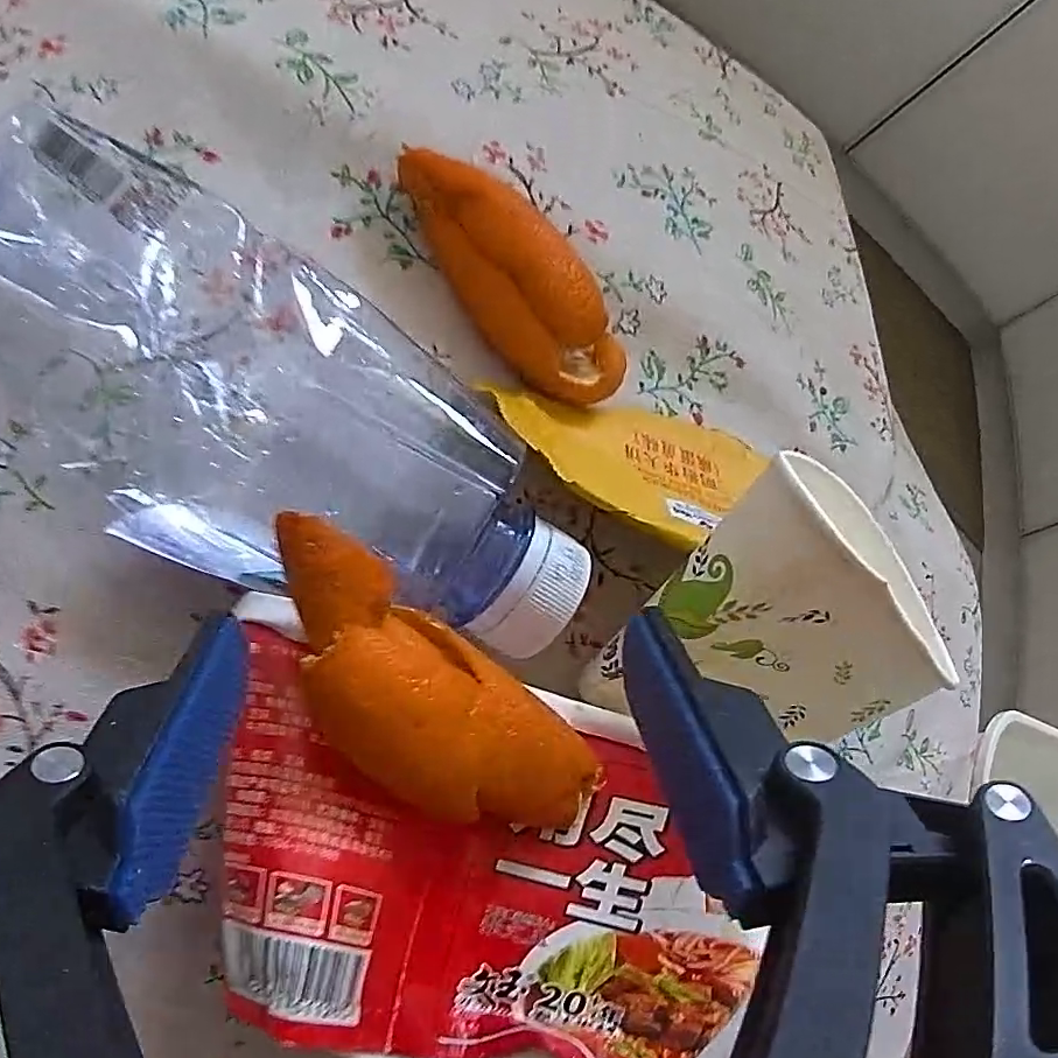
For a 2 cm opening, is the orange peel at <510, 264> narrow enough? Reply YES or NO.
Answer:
NO
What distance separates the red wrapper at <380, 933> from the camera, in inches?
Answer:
Close to 4.3 in.
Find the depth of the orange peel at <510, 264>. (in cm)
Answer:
Close to 20.1 cm.
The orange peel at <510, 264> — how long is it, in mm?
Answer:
Probably 92 mm.
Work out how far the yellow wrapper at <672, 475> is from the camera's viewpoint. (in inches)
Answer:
Roughly 8.6 in.
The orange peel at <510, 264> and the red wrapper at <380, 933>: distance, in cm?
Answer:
It comes to 17.1 cm.
